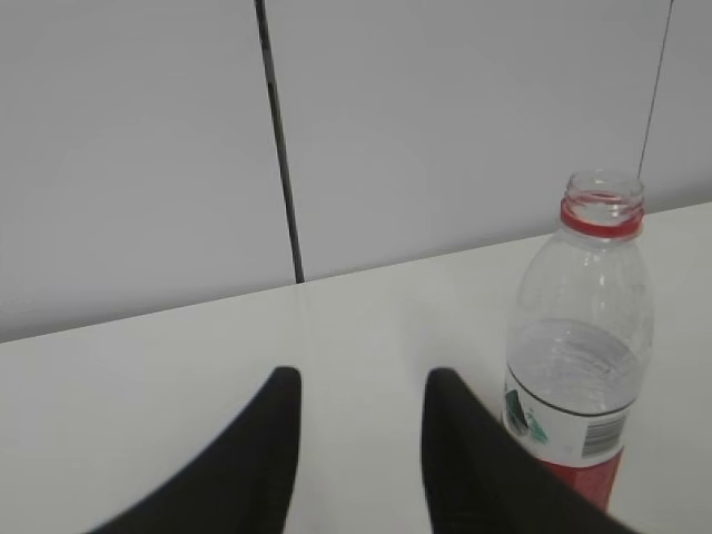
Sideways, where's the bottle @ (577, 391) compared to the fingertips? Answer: 9 cm to the right
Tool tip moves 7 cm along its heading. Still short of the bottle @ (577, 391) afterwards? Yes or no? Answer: Yes
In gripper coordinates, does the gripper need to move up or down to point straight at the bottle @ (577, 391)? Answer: Down
